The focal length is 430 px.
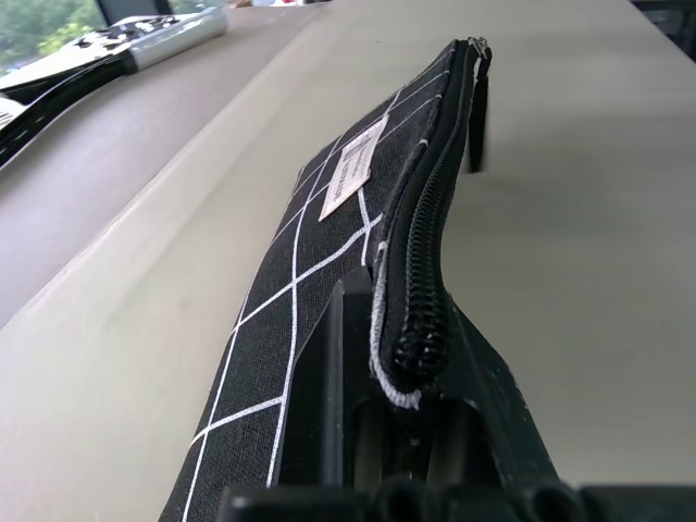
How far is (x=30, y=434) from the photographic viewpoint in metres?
0.142

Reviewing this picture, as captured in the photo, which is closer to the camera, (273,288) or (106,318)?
(273,288)

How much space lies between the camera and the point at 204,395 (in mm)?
149

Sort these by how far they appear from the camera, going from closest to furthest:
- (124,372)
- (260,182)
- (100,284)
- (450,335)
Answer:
1. (450,335)
2. (124,372)
3. (100,284)
4. (260,182)

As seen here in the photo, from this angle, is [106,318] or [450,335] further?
[106,318]

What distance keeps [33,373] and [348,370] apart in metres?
0.159

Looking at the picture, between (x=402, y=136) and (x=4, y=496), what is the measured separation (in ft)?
0.534

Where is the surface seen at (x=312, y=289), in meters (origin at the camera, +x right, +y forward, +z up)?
(-0.010, 0.121, -0.008)

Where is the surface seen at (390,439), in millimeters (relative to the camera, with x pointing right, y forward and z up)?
(6, 62, -26)

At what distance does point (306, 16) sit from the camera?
538mm

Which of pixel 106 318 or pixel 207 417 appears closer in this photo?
pixel 207 417

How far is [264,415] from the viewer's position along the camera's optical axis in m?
0.102

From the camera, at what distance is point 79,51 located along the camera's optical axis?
1.412 feet

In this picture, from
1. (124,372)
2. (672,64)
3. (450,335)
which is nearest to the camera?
(450,335)

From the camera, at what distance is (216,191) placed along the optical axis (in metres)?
0.247

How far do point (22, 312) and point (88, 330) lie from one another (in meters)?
0.039

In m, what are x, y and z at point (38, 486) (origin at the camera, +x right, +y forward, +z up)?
(-0.095, 0.129, -0.069)

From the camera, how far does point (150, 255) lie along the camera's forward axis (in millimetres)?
210

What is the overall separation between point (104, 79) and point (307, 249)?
0.373 m

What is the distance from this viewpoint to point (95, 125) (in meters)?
0.332

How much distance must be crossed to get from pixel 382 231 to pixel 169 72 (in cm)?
42.0

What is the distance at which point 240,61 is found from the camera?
1.382ft
